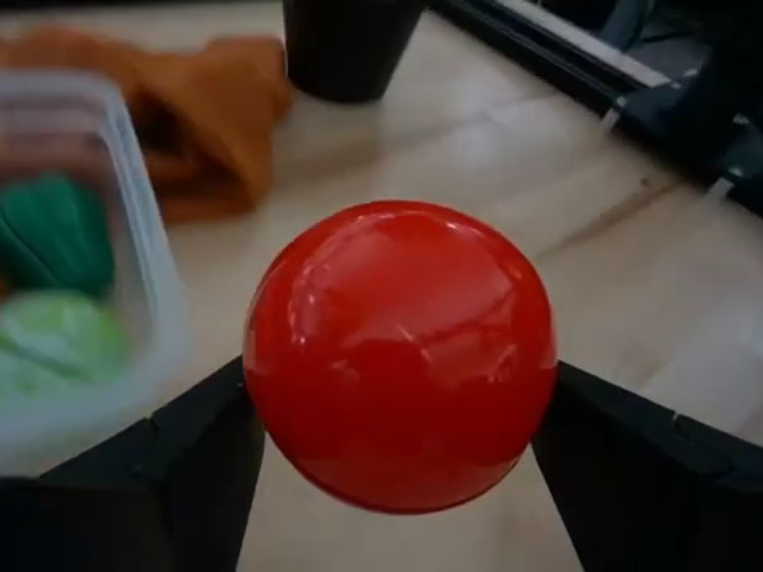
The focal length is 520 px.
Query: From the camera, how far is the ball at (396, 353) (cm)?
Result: 6.9 cm
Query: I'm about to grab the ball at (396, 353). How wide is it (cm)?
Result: 4.8 cm
